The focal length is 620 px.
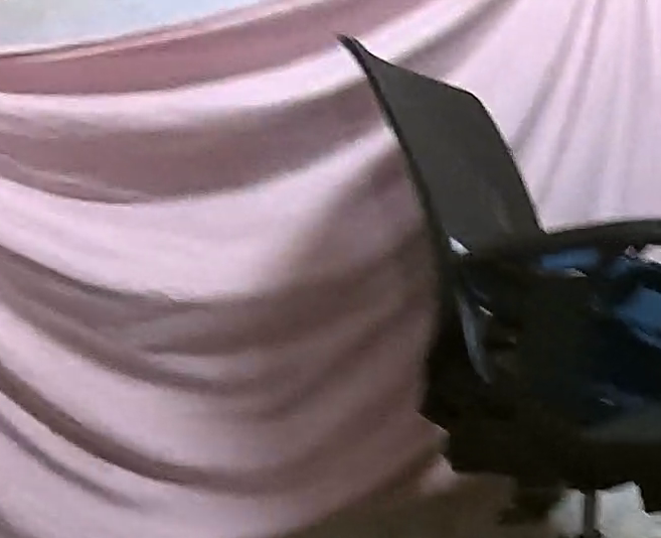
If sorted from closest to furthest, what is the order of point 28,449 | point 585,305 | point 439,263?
point 585,305
point 439,263
point 28,449

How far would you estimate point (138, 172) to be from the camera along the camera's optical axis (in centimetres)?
102.3

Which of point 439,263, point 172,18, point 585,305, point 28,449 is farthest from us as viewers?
point 172,18

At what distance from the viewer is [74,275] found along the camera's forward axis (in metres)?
0.974

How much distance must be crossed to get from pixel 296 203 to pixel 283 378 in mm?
297

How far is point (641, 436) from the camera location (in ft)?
1.775

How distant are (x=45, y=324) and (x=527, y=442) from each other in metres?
0.804

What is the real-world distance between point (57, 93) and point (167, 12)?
255 millimetres

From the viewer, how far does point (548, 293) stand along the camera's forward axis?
551 millimetres

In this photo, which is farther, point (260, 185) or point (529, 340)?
point (260, 185)

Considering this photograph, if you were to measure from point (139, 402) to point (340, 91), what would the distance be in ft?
2.077

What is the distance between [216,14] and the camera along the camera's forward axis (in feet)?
3.349

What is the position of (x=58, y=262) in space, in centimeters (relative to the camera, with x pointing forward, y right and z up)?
(97.4, -45.5, 2.2)

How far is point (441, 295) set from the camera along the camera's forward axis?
676mm

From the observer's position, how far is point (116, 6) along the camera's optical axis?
1.064 m

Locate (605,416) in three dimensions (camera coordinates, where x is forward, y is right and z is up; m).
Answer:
(0.575, 0.284, -0.139)

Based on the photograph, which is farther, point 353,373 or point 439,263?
point 353,373

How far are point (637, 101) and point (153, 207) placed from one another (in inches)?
36.90

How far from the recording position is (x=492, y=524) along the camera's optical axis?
1.104 m

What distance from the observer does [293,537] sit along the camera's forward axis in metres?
1.068

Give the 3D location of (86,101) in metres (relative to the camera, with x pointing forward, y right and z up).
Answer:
(1.003, -0.418, 0.309)

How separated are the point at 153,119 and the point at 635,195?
0.889m

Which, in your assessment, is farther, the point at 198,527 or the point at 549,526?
the point at 549,526
